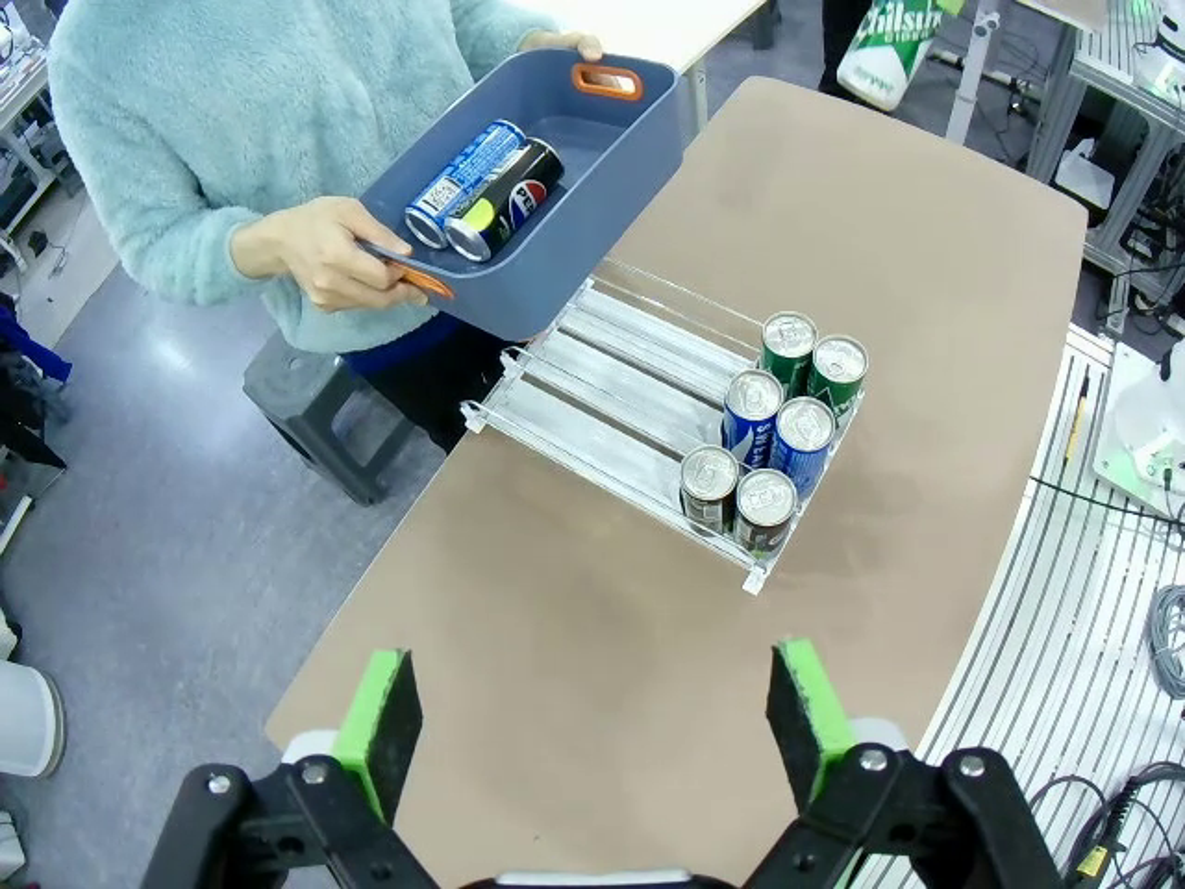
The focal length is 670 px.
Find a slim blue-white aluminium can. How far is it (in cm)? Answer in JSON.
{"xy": [450, 193], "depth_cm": 54.2}
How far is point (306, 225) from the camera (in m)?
0.488
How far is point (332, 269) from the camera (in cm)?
48.4
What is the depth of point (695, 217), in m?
0.848
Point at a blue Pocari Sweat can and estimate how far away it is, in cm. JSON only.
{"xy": [754, 389], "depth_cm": 57.6}
